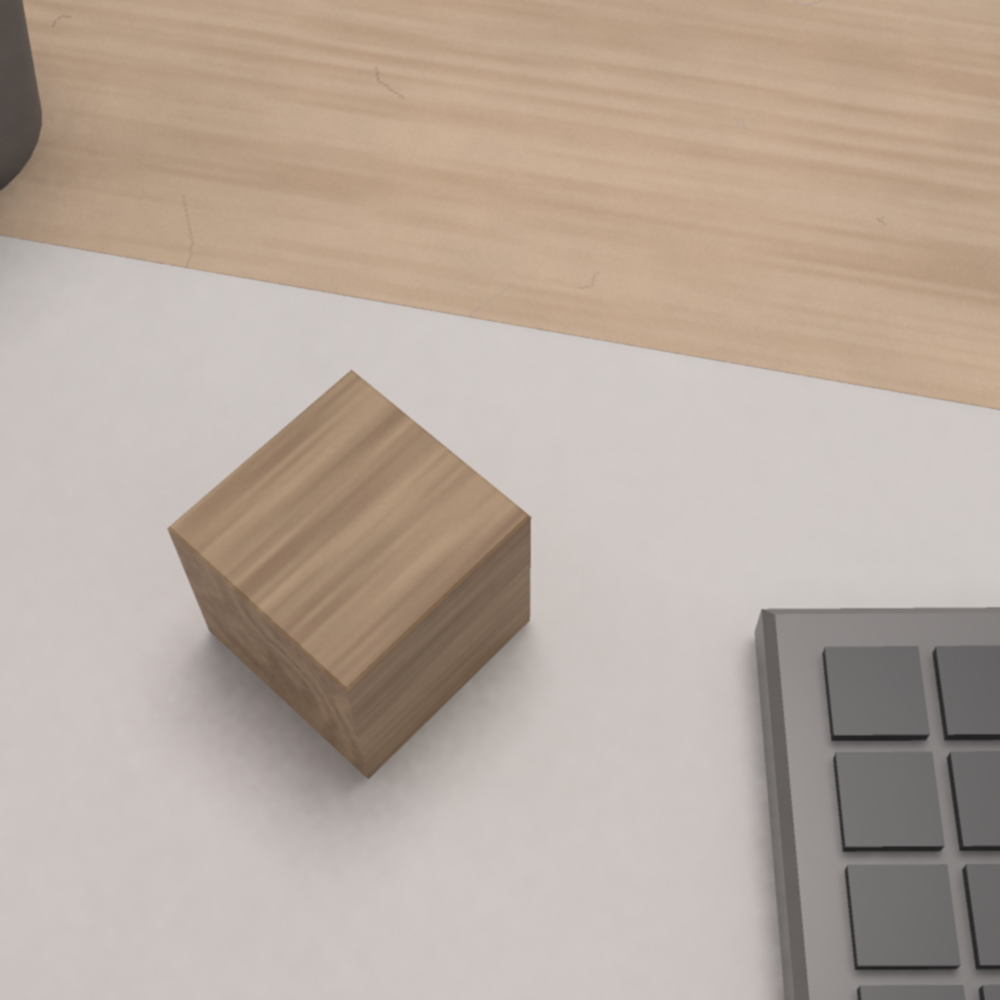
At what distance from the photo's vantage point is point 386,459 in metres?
0.273

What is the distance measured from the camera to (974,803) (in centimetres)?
27.0

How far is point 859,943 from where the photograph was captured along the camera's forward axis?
259mm

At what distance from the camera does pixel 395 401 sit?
328 millimetres

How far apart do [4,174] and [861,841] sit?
22.2 cm

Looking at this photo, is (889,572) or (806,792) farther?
(889,572)

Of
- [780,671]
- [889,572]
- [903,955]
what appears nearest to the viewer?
[903,955]

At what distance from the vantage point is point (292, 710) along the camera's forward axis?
297mm

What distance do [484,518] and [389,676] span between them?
3.0cm

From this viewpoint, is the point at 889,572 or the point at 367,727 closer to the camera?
the point at 367,727

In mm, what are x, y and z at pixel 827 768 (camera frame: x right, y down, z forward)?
(55, 45, 276)

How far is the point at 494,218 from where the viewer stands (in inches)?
13.74

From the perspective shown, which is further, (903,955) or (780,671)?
(780,671)

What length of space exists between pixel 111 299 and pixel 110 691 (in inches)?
3.43

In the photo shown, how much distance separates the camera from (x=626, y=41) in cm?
37.2

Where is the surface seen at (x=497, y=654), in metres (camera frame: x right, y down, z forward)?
(0.000, 0.028, 0.302)

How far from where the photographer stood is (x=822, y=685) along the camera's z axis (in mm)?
283

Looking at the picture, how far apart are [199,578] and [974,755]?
0.132m

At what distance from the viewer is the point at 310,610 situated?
0.260m

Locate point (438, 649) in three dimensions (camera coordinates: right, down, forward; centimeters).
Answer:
(-1.0, 2.5, 27.5)

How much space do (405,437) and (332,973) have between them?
0.090m

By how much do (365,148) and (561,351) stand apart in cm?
6.7

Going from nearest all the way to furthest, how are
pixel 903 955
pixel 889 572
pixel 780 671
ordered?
pixel 903 955
pixel 780 671
pixel 889 572
